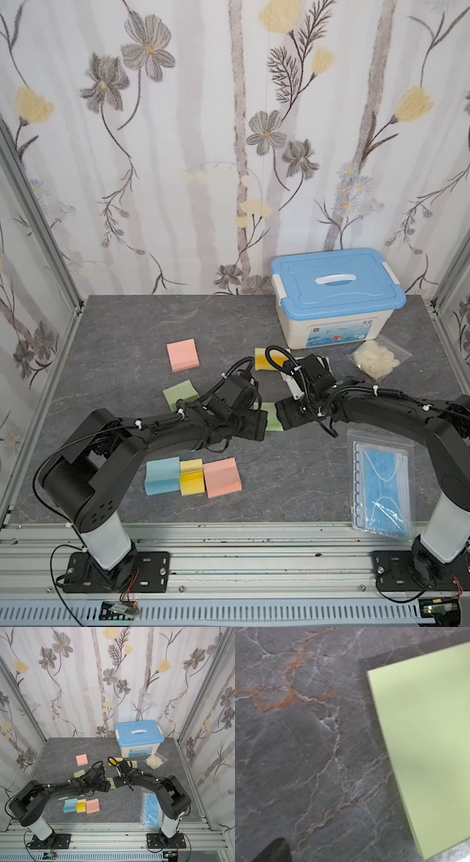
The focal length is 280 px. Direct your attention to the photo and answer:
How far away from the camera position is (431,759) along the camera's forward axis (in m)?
0.125

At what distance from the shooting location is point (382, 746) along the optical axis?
0.421ft

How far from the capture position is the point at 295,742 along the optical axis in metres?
0.126

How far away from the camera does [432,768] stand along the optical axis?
125mm

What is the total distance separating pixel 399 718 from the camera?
12.5 cm

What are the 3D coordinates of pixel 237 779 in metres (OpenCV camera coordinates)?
(-0.043, 0.011, 0.125)

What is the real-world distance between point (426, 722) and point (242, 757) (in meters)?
0.077

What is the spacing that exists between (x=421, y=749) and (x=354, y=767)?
0.030 metres

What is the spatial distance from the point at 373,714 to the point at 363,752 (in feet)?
0.053

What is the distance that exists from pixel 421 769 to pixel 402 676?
40 millimetres

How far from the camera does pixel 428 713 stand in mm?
124

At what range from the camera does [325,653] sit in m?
0.124

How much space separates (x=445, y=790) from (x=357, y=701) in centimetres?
5.4

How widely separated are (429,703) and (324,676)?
0.048m

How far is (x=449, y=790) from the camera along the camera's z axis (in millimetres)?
125

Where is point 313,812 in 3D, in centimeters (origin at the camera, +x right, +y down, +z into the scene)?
(-1.4, 2.5, 12.7)

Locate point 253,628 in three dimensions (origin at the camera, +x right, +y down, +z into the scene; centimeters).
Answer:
(-4.0, -4.6, 12.2)

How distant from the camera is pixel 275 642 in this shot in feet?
0.404
